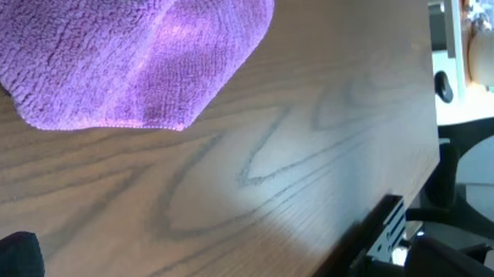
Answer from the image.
For the fingers to point straight at the cloth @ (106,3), how much horizontal and vertical travel is needed in millimetres?

Translate 59 mm left and 33 mm up.

How far should I advance the hand so its fingertips are level with the cloth in millimetres?

I'd say 143 mm.

